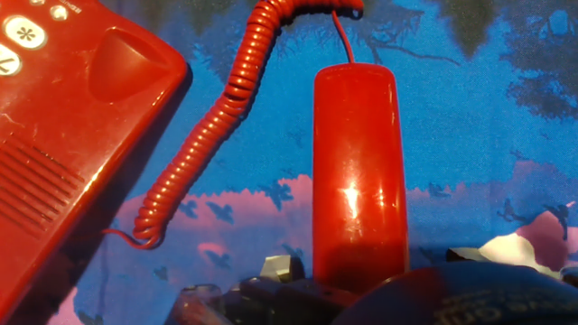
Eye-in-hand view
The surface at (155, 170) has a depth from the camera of 241mm.
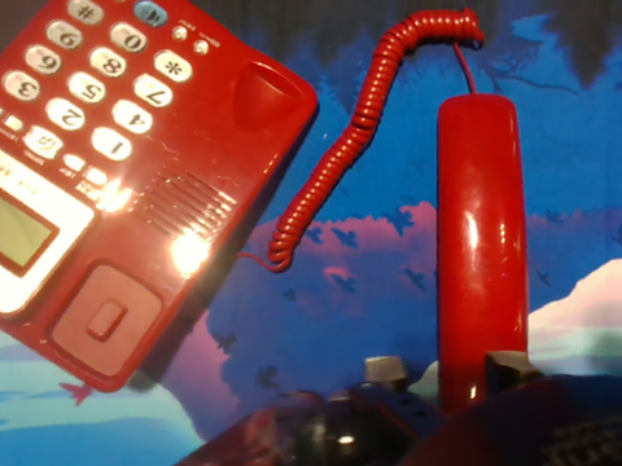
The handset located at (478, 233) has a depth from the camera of 316mm.
